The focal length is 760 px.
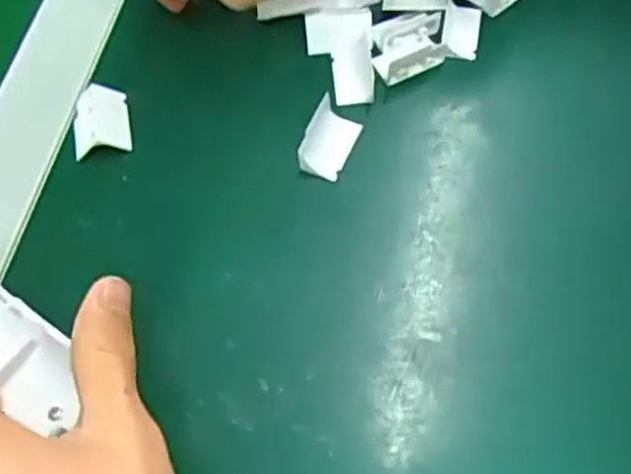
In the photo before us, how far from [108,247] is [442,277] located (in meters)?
0.145

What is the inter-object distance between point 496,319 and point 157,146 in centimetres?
17.5

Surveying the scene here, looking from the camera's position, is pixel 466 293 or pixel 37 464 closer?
pixel 37 464

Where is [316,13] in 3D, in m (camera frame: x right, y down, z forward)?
(0.001, -0.112, 0.382)

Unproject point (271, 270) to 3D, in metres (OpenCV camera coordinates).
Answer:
(-0.019, 0.015, 0.334)

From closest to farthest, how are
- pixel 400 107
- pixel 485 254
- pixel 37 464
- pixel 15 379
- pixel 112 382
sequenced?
pixel 37 464, pixel 112 382, pixel 15 379, pixel 485 254, pixel 400 107

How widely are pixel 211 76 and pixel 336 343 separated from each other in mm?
147

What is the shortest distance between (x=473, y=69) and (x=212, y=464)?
0.724ft

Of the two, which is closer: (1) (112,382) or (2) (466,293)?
(1) (112,382)

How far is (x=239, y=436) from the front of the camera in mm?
304

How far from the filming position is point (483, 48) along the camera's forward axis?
1.247 feet

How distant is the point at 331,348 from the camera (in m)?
0.312

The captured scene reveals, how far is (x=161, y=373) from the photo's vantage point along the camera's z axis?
12.34 inches

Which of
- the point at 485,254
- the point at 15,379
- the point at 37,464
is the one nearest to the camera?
the point at 37,464

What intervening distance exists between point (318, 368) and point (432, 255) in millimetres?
70

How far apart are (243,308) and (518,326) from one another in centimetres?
11.6

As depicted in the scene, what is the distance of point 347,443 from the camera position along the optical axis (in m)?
0.308

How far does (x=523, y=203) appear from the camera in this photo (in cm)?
35.0

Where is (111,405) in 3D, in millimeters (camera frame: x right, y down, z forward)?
(-64, 53, 244)

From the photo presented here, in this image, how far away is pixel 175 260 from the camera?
1.101 ft

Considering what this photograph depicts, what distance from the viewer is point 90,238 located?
33.9 centimetres

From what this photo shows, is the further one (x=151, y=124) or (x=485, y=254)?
(x=151, y=124)

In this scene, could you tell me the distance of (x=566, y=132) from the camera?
36.5cm
